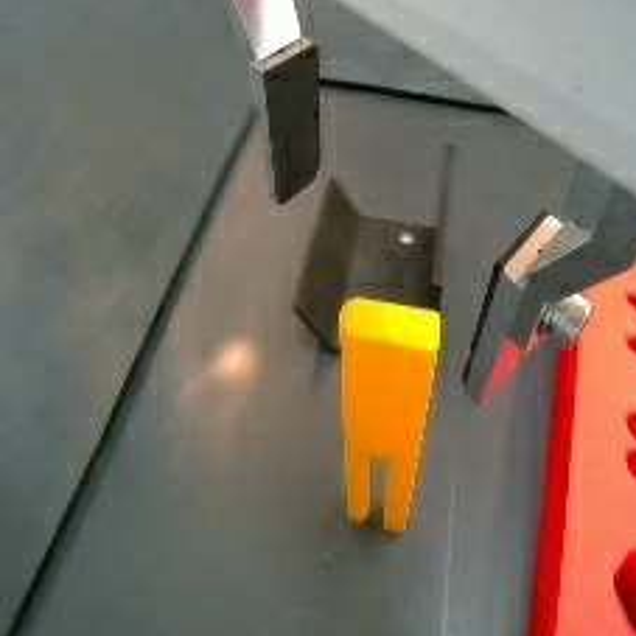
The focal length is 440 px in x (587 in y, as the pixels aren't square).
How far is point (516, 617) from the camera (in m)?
0.263
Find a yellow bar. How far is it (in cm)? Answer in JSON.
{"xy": [390, 351], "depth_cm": 17.2}
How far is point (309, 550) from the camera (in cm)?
28.3
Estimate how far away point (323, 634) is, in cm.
26.0
